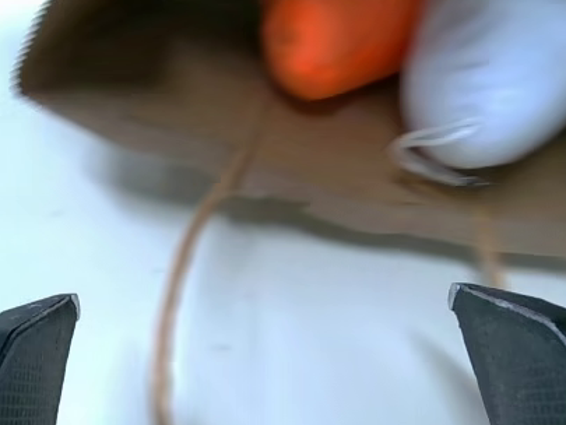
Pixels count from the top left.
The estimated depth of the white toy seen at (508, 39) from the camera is 16 centimeters.
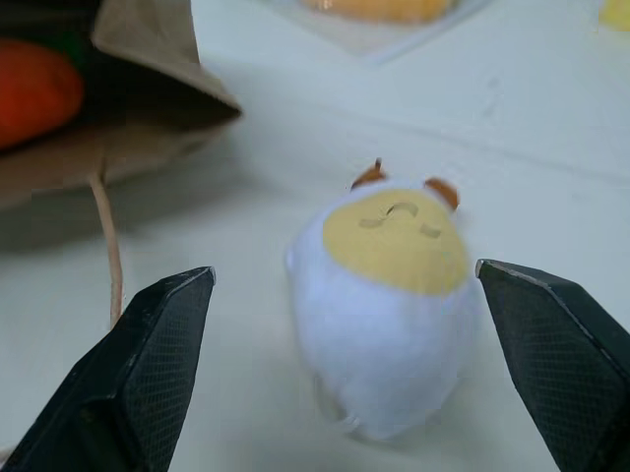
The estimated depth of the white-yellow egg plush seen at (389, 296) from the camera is 11 centimeters.
